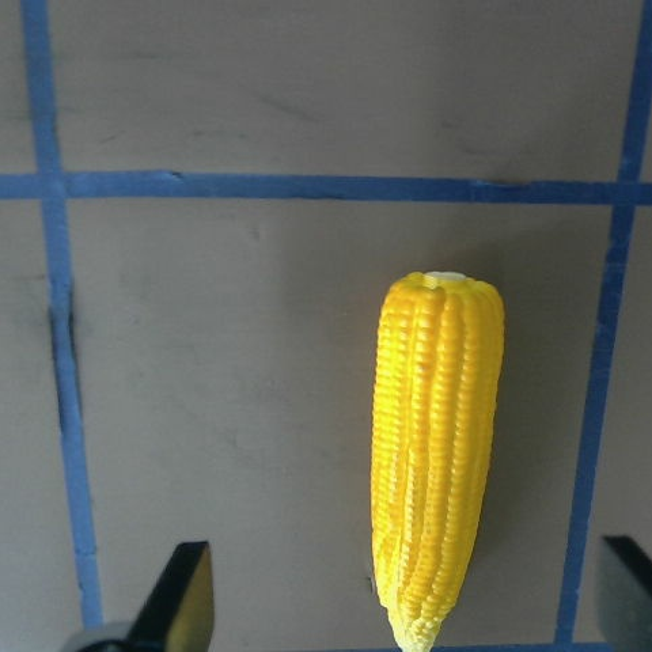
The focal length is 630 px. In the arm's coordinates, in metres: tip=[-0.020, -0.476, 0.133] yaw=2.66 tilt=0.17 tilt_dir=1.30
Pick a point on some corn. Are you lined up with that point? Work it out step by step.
Corn: pixel (442, 319)
Where the gripper would land: (366, 373)
Offset right in the image ≈ 0.027 m
Offset up in the image ≈ 0.037 m
Image right, in the arm's axes = (cos(yaw), sin(yaw)) = (cos(2.66), sin(2.66)) = (-0.886, 0.463)
Image up, in the arm's axes = (-sin(yaw), cos(yaw)) = (-0.463, -0.886)
Move = offset right * image right + offset up * image up = 0.027 * (-0.886, 0.463) + 0.037 * (-0.463, -0.886) = (-0.041, -0.020) m
Target = tip + move = (-0.020, -0.476) + (-0.041, -0.020) = (-0.061, -0.496) m
Length of the move = sqrt((-0.041)^2 + (-0.020)^2) = 0.046 m
Lined up (within 0.02 m)? 0.046 >= 0.02, so no
